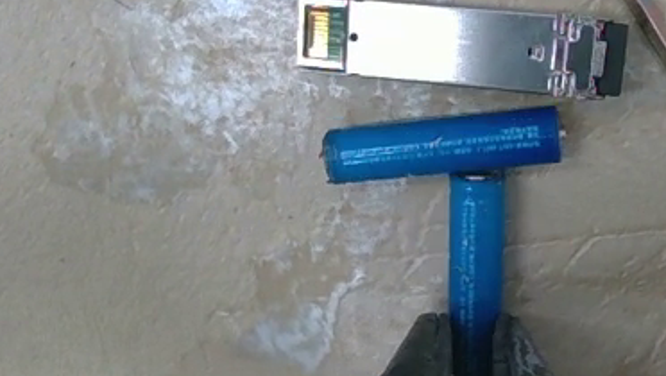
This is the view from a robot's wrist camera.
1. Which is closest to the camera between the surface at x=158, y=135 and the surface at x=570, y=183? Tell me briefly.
That would be the surface at x=570, y=183.
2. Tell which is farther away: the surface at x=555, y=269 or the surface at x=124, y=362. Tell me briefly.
It's the surface at x=124, y=362.
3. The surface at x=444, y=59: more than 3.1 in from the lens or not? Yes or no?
yes
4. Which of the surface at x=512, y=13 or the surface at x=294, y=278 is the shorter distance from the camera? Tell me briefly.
The surface at x=512, y=13 is closest.
